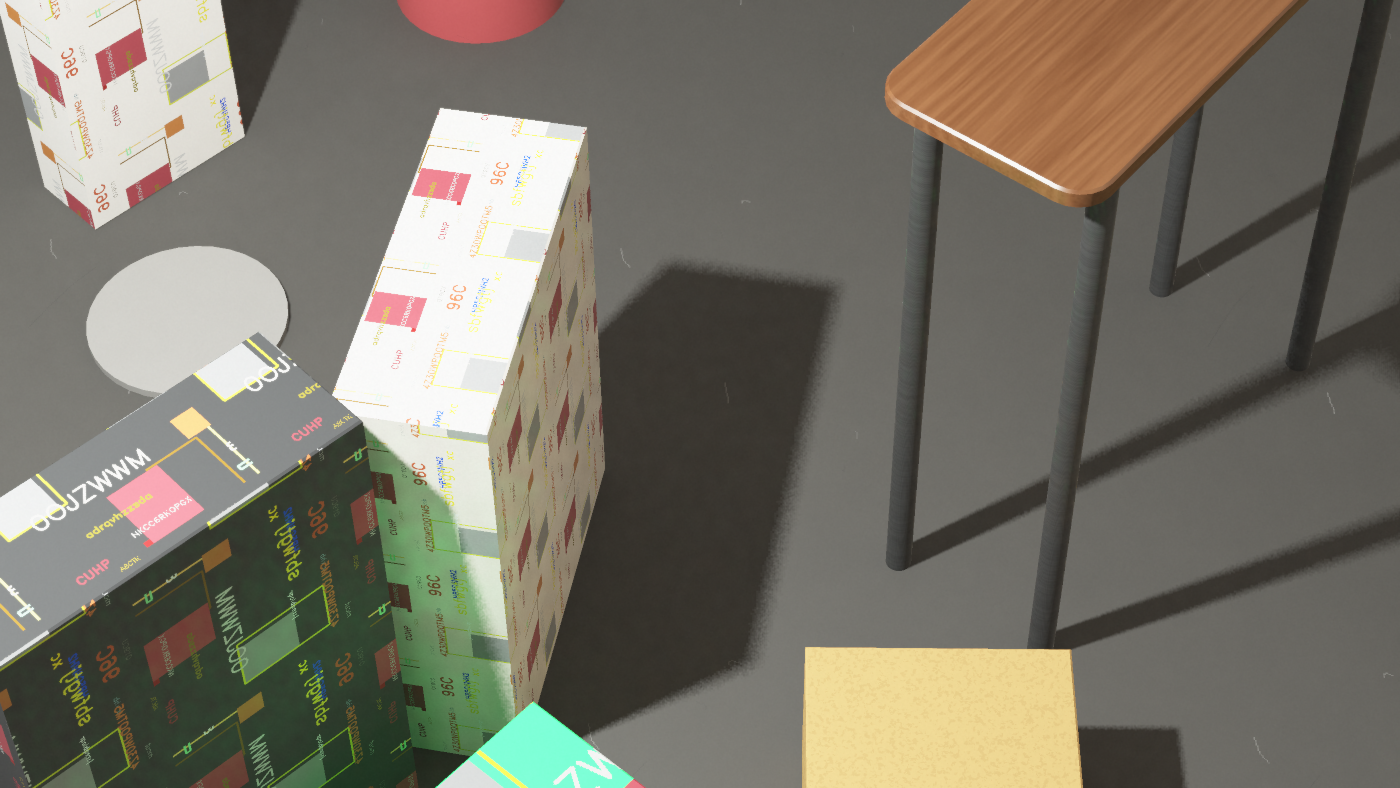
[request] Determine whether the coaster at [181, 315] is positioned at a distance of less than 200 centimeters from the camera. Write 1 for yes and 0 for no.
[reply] 1
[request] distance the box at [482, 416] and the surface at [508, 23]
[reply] 46.9 centimeters
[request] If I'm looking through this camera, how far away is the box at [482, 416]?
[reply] 97.9 centimeters
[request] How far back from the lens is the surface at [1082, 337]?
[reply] 101.3 centimeters
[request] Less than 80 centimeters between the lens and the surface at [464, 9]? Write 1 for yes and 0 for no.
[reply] 0
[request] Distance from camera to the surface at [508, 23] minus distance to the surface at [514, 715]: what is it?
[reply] 30.4 centimeters
